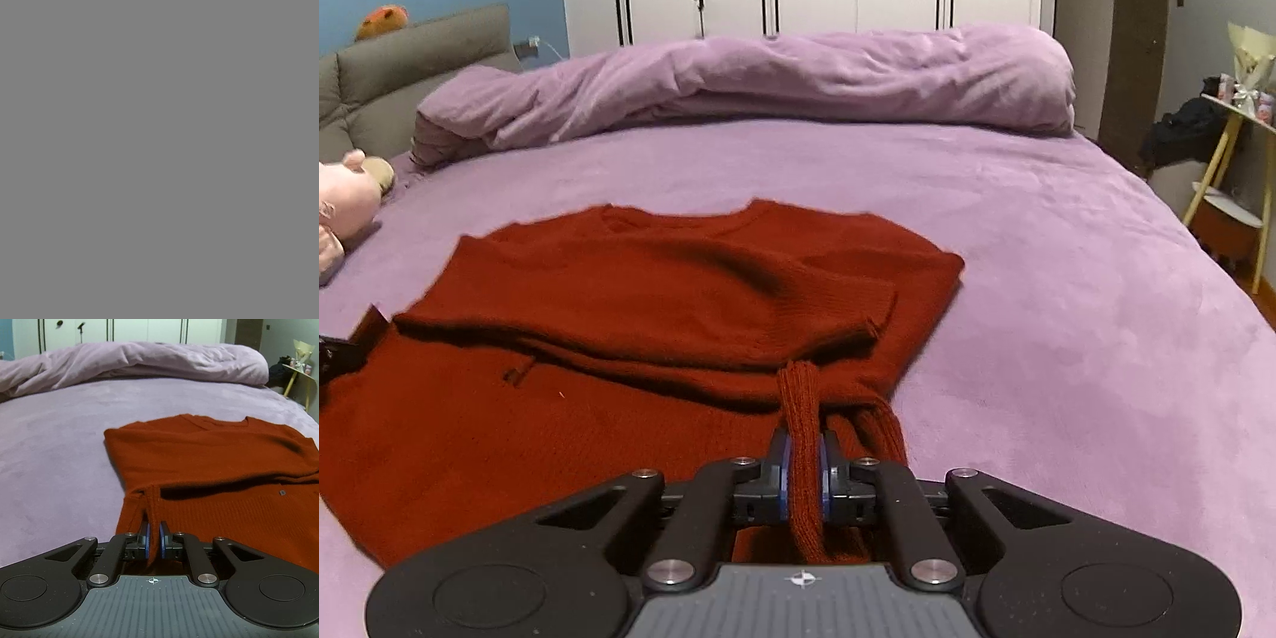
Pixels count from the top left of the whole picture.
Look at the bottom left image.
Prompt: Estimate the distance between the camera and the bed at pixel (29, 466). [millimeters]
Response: about 250 mm

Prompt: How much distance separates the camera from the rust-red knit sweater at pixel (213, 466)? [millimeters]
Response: about 228 mm

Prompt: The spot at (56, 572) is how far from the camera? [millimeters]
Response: about 58 mm

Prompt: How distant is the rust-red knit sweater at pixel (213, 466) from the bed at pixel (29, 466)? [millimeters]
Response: about 285 mm

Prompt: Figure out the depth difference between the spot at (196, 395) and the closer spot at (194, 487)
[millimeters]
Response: about 335 mm

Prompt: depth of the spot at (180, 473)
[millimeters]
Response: about 208 mm

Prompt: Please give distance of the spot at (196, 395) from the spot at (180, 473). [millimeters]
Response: about 416 mm

